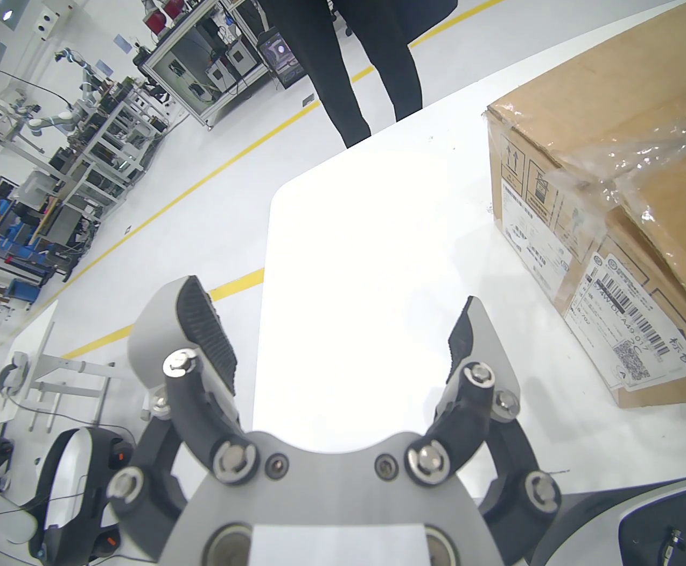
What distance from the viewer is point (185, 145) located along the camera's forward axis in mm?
3068

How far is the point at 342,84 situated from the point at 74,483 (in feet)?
7.03

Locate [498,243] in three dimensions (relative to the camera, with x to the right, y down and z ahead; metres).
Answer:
(0.196, -0.050, 0.324)

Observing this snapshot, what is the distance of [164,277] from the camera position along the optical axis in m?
1.96

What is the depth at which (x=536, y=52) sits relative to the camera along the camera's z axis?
116.4 centimetres

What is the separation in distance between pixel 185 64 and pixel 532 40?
3013mm

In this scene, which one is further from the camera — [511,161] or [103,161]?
[103,161]

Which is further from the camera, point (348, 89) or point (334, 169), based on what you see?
point (348, 89)

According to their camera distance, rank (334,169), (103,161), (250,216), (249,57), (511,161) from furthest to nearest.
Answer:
1. (103,161)
2. (249,57)
3. (250,216)
4. (334,169)
5. (511,161)

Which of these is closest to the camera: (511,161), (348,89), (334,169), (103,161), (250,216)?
(511,161)

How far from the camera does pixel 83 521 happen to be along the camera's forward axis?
976mm

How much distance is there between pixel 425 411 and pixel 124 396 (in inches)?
84.19

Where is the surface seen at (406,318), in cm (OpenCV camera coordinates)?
(8.3, 4.7, 34.1)

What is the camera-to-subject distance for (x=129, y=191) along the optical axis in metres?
3.57

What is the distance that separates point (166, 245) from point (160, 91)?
359.6 cm

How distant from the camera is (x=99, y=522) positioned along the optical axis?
103.0 centimetres

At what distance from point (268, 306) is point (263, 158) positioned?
1.87 m

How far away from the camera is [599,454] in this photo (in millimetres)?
208

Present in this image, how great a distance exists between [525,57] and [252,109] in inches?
90.71

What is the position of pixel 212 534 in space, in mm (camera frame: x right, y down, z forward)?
(-26, 51, 47)

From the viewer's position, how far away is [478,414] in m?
0.07

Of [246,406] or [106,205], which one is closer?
[246,406]

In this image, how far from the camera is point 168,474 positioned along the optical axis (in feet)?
0.23
